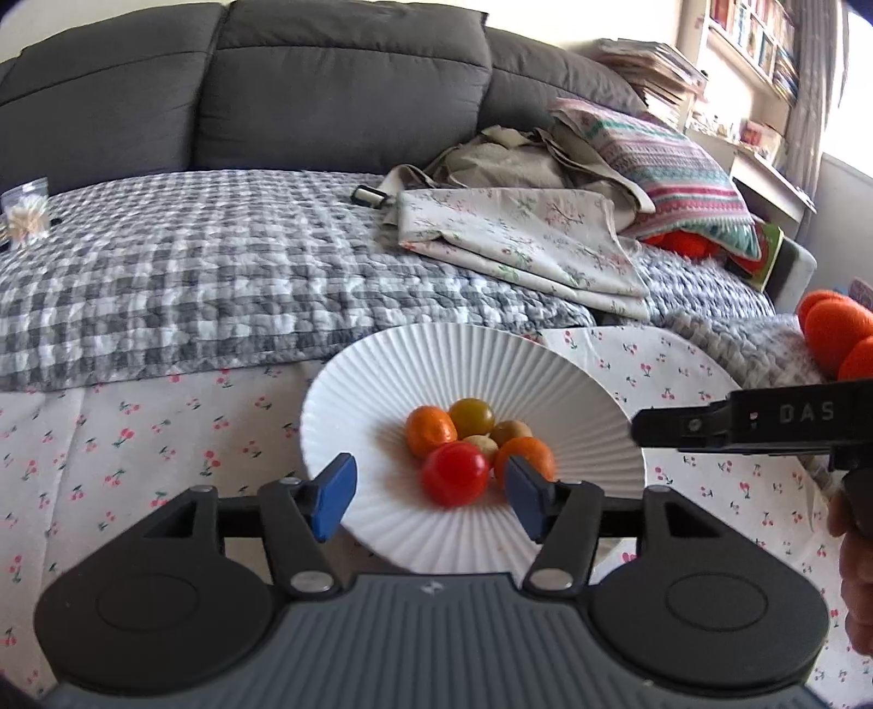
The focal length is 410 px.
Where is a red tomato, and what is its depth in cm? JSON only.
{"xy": [454, 473], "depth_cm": 21.3}
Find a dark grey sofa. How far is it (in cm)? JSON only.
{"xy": [328, 82], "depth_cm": 61.3}
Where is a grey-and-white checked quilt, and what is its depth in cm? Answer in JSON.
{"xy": [191, 262], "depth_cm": 29.9}
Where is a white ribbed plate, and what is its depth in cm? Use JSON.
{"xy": [382, 382], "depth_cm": 27.7}
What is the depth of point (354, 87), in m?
0.628
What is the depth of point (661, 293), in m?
0.482
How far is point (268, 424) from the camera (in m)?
0.258
